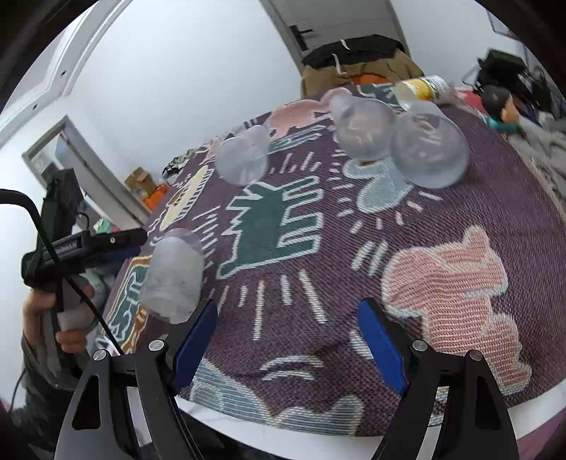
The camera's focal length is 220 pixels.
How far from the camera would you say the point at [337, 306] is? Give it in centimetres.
about 17.0cm
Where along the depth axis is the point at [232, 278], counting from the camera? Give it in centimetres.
about 24.0cm
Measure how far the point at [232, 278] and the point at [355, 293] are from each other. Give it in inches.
about 5.4in
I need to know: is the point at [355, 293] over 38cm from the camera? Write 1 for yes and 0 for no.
0
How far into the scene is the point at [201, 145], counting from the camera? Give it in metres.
about 1.916m
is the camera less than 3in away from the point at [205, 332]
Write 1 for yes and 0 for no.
0
